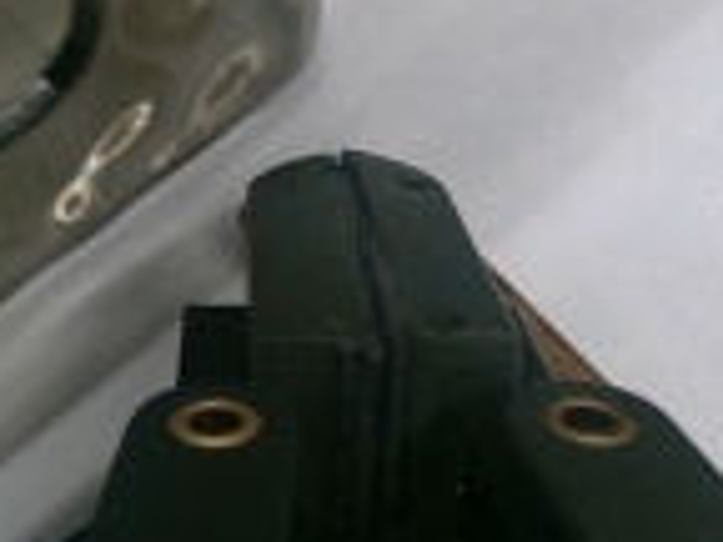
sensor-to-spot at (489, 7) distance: 14.3 cm
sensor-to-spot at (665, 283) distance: 13.1 cm
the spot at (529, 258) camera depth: 13.0 cm
